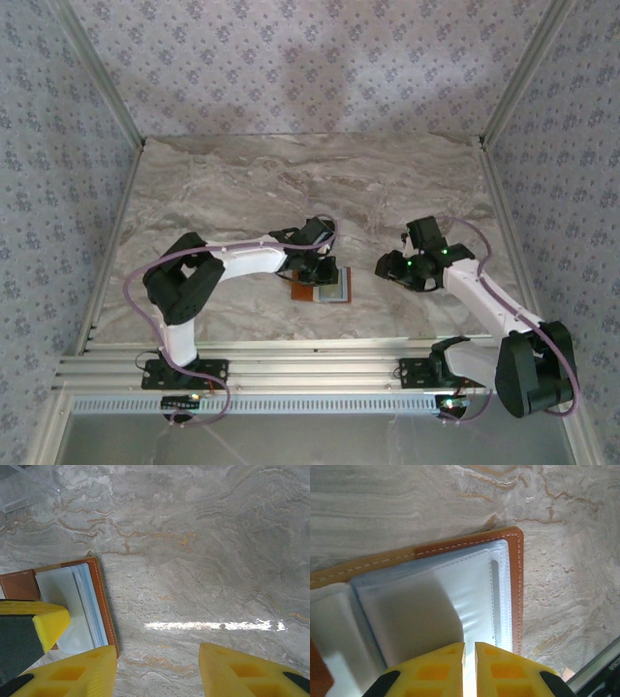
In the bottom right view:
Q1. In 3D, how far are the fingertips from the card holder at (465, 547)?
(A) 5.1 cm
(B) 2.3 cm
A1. A

